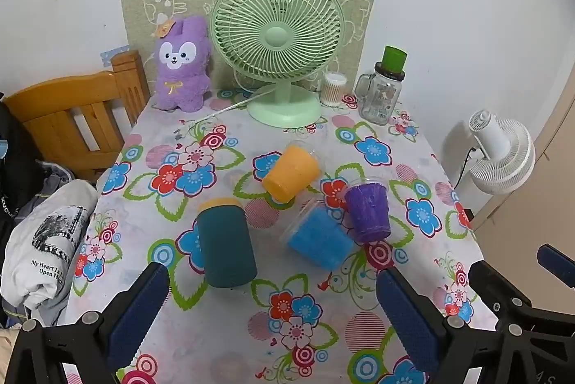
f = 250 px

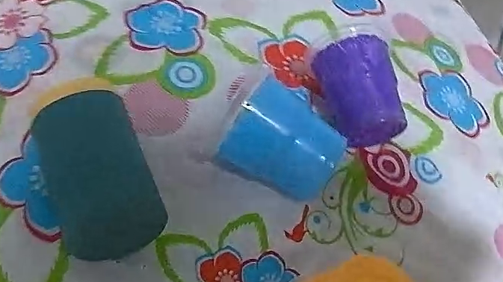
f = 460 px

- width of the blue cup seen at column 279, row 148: 74 millimeters
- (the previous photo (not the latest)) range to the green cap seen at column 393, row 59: 442 millimeters
